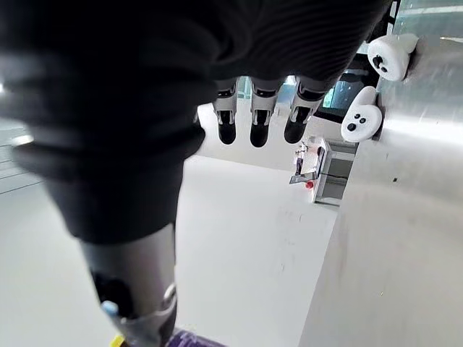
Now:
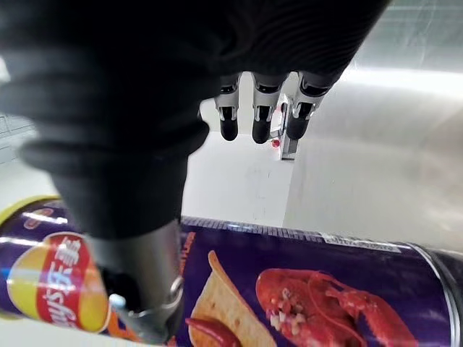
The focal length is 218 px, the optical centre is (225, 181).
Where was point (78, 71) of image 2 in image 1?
on the gripper
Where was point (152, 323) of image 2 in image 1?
on the gripper
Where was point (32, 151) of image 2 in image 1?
on the gripper
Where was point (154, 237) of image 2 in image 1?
on the gripper
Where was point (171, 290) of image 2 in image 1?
on the gripper
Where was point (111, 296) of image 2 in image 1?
on the gripper
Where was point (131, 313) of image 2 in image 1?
on the gripper
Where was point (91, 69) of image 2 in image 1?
on the gripper
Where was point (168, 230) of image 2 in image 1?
on the gripper
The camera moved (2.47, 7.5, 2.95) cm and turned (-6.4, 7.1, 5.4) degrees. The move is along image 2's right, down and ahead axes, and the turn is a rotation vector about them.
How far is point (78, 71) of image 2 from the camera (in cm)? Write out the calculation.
In image 1: it moves with the camera, so can't triangulate
Depth by eye: about 4.1 cm
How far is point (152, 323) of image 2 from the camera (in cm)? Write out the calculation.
In image 1: it moves with the camera, so can't triangulate
Depth by eye: about 7.4 cm
